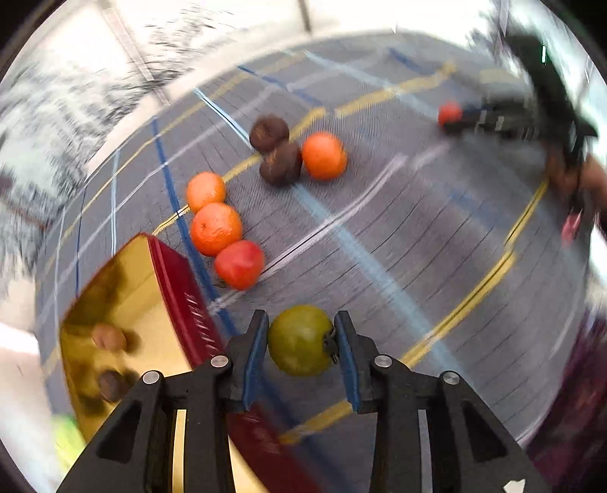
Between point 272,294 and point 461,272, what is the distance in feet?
0.44

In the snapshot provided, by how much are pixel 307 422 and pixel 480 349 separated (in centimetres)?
12.4

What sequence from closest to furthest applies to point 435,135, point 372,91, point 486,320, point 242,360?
point 242,360
point 486,320
point 435,135
point 372,91

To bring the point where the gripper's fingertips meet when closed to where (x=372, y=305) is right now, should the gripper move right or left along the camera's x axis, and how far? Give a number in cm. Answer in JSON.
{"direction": "right", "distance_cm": 4.5}

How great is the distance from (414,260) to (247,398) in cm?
13.4

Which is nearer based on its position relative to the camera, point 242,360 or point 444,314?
point 242,360

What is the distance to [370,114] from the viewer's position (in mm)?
212

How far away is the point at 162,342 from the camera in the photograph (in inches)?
6.27

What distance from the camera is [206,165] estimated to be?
0.744 ft

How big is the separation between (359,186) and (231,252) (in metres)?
0.11

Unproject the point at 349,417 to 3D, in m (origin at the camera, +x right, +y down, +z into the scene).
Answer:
(0.030, 0.099, 0.119)

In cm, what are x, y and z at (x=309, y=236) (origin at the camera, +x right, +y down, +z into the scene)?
(0.6, -1.6, 17.0)

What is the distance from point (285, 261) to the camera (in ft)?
0.55

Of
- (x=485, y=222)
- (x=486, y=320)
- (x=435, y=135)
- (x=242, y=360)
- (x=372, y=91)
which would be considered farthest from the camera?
(x=372, y=91)

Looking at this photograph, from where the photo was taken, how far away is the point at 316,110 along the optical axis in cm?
22.8

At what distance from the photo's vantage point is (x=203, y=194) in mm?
171

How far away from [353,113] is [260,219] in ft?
0.52

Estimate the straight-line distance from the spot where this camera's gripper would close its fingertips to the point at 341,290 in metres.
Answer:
0.04

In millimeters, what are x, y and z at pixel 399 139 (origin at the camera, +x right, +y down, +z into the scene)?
(94, -114, 191)

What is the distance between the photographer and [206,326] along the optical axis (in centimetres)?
14.2

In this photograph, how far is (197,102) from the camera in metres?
0.31

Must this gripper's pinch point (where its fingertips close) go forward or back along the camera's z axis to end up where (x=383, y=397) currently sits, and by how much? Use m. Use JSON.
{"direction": "back", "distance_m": 0.069}

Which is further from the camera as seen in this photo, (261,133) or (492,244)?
(261,133)

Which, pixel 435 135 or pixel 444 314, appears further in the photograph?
pixel 435 135

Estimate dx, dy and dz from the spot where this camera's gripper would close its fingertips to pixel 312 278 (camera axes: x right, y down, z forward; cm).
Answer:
(0.7, -2.1, 2.7)

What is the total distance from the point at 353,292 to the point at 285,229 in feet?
0.23

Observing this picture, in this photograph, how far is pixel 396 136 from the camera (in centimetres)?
19.3
